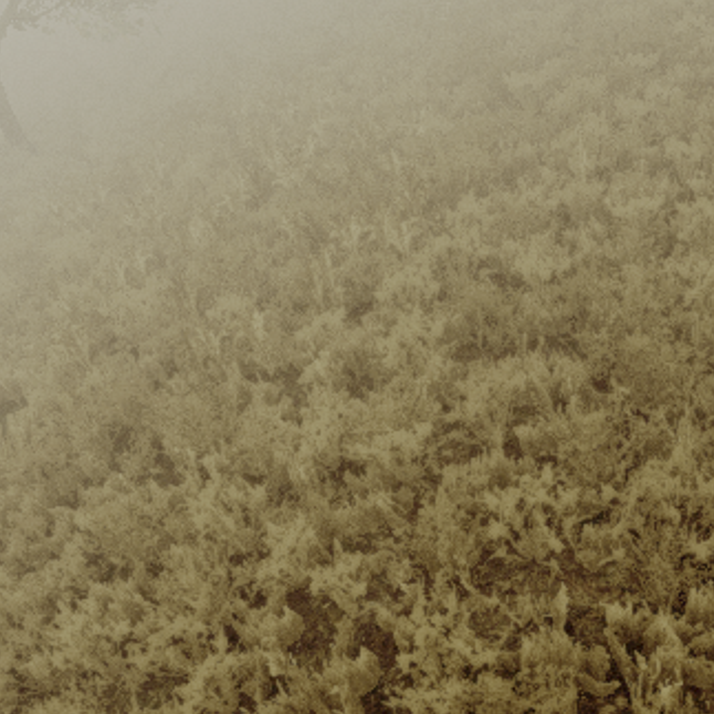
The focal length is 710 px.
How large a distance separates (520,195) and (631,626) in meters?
4.29

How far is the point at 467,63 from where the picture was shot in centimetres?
1088

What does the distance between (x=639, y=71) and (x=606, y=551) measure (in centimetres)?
690

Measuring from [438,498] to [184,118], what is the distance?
11.0 meters

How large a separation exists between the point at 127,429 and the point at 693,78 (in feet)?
24.7

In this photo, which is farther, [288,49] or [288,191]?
[288,49]

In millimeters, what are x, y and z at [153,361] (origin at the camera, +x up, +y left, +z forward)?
(-45, 2104, 7042)

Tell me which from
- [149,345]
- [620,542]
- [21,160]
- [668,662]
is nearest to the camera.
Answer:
[668,662]

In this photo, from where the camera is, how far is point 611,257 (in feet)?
20.5

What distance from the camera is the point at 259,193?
9326 mm

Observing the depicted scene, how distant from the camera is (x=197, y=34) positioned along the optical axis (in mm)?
19720

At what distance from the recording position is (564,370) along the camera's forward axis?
17.2ft

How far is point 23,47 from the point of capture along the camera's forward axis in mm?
32759

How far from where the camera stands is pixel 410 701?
3604mm

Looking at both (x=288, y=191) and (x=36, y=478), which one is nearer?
(x=36, y=478)

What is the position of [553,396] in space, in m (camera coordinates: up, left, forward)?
(-0.30, -1.43, 5.45)

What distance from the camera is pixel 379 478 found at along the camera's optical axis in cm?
503

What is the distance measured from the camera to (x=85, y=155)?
44.3 feet

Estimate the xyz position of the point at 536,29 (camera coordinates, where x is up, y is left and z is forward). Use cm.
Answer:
(522, -278, 1171)

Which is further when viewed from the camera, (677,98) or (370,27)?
(370,27)

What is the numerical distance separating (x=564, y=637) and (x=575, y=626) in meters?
0.50

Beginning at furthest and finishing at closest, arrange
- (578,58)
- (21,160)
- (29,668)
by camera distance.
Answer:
(21,160) > (578,58) > (29,668)

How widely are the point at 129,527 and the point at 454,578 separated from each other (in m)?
2.35
